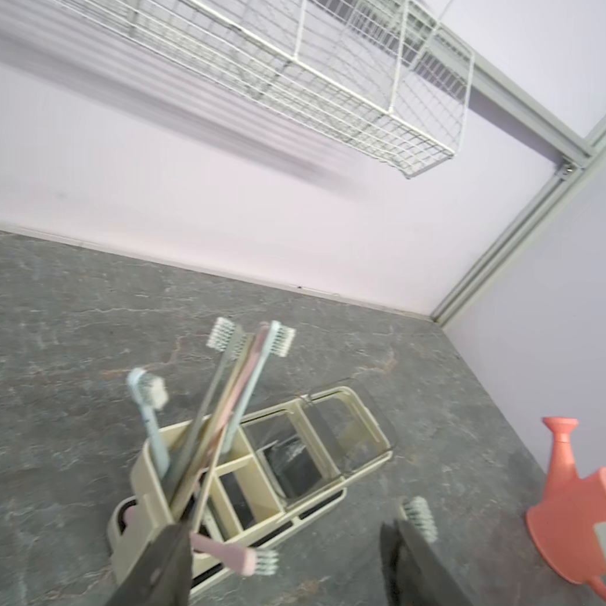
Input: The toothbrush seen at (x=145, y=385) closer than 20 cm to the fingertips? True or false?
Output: true
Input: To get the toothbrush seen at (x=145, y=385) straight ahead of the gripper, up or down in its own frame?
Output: down
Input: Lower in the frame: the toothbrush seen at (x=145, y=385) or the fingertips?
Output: the fingertips
